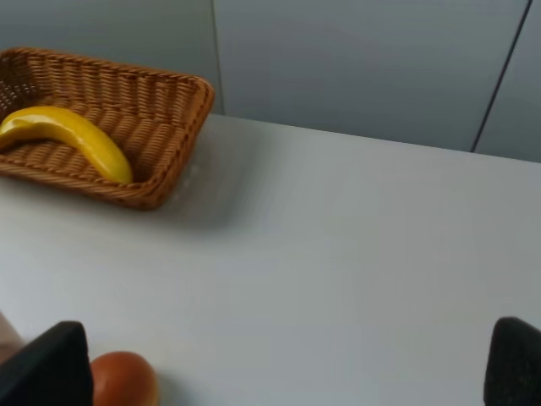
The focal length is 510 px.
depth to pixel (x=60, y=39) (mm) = 862
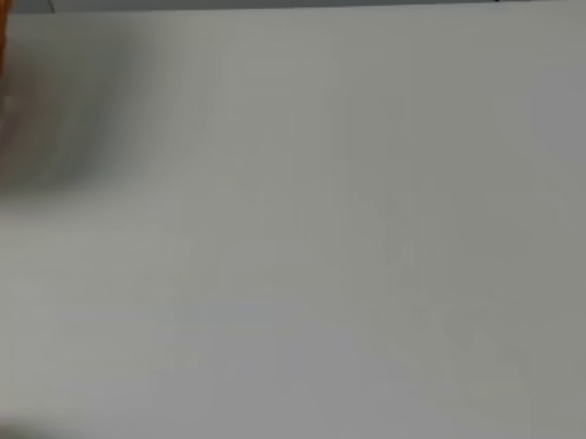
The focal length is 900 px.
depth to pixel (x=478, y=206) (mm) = 523
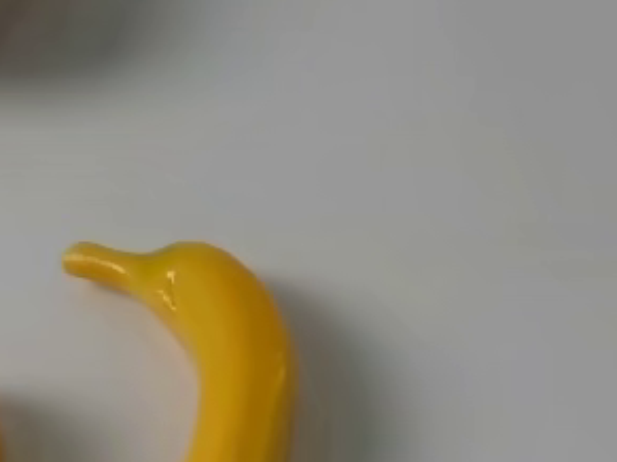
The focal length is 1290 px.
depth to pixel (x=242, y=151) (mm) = 515
